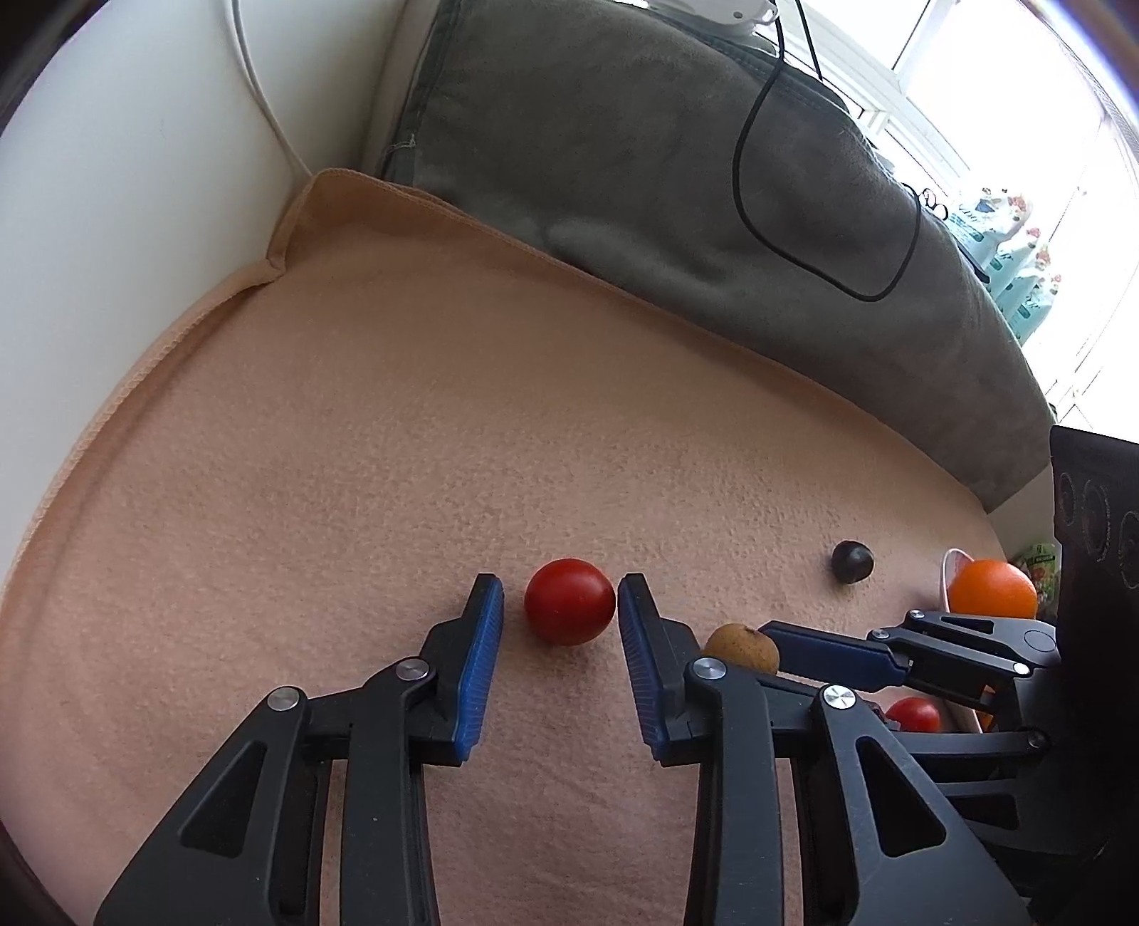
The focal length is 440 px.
How far does the camera sit from the peach cloth? Reply in plain English.
Answer: From the lens, the peach cloth is about 6.4 inches away.
Quick check: width of the red cherry tomato seen at x=571, y=599? Reply in plain English.
Answer: For the red cherry tomato seen at x=571, y=599, the width is 1.0 inches.
the red cherry tomato seen at x=571, y=599 vs the grey blanket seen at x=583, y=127, which is further away
Reply in plain English.
Answer: Between the red cherry tomato seen at x=571, y=599 and the grey blanket, the more distant from the lens is the grey blanket.
